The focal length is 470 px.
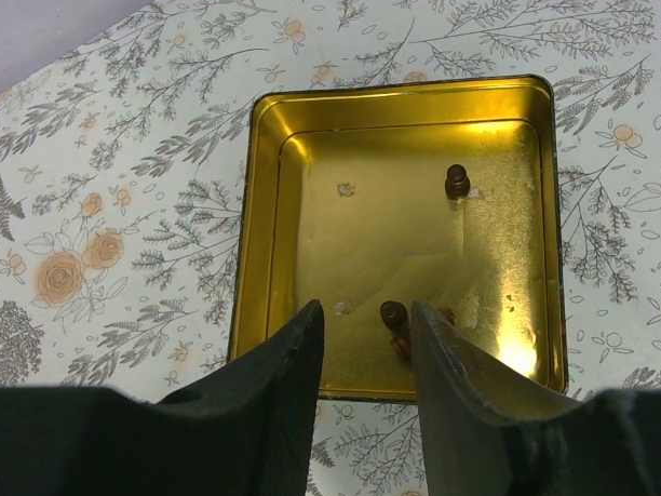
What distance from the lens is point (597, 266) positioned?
0.257 metres

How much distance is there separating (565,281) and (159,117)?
0.308m

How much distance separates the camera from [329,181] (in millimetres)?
311

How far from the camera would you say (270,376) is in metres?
0.086

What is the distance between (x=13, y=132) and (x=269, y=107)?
0.254m

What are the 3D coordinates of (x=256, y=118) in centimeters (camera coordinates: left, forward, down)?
(4.2, 27.6, -7.5)

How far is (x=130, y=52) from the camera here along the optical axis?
1.273 ft

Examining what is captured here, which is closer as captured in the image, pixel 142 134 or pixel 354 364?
pixel 354 364

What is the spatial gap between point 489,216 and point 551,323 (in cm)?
7.2

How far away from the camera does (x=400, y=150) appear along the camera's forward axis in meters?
0.302

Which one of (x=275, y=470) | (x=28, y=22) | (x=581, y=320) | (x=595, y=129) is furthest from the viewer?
(x=28, y=22)

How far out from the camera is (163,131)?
36.1 centimetres

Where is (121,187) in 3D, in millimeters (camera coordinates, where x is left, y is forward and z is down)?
(154, 359, -45)

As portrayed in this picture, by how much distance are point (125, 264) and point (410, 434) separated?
0.228 m

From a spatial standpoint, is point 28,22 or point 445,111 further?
point 28,22

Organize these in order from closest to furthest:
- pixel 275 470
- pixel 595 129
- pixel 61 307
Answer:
pixel 275 470
pixel 595 129
pixel 61 307

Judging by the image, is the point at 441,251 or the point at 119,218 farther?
the point at 119,218

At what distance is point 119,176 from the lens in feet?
1.188

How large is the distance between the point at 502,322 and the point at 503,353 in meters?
0.018

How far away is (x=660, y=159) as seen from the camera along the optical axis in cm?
26.0

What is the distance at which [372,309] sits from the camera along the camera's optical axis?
0.284 m

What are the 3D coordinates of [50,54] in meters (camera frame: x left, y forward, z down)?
(0.230, 0.406, -0.160)

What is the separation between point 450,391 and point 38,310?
1.185 feet
